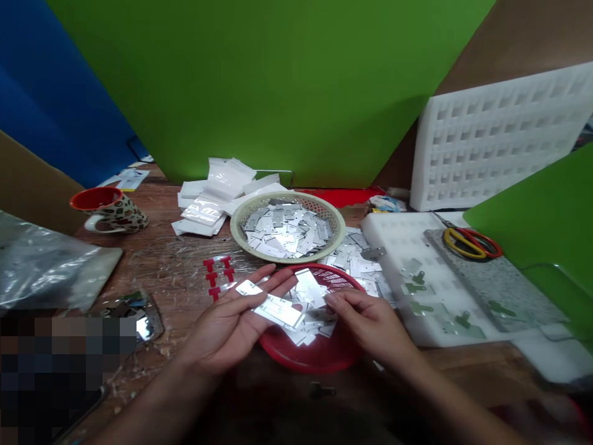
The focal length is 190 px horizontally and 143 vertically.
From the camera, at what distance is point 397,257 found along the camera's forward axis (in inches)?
15.77

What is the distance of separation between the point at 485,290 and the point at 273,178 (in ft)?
1.81

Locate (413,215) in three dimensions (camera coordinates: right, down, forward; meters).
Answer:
(0.299, -0.022, 0.499)

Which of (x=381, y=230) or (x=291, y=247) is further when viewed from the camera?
(x=381, y=230)

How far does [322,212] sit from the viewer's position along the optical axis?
18.50 inches

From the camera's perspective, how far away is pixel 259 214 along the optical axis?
0.45 m

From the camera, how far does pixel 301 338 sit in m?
0.33

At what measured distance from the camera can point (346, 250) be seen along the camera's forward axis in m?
0.46

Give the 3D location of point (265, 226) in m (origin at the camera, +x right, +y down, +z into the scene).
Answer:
(-0.067, 0.011, 0.424)

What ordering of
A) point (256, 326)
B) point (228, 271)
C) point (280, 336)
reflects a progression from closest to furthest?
point (256, 326) < point (280, 336) < point (228, 271)

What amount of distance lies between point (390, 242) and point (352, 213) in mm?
175

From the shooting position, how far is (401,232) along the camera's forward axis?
1.488 feet

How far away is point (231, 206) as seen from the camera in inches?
18.87

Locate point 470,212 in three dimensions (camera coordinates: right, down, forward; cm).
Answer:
(41.9, -3.1, 47.0)

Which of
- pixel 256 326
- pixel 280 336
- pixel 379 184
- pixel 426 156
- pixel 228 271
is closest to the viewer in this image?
pixel 256 326

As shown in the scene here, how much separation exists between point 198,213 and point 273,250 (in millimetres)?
221

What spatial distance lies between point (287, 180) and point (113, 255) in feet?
1.52

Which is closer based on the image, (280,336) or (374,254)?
(280,336)

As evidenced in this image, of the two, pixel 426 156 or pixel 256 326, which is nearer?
pixel 256 326

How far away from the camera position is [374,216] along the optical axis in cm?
48.0

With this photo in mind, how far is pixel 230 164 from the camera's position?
19.30 inches

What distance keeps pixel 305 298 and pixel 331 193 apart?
409 mm

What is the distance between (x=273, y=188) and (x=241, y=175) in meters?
0.09
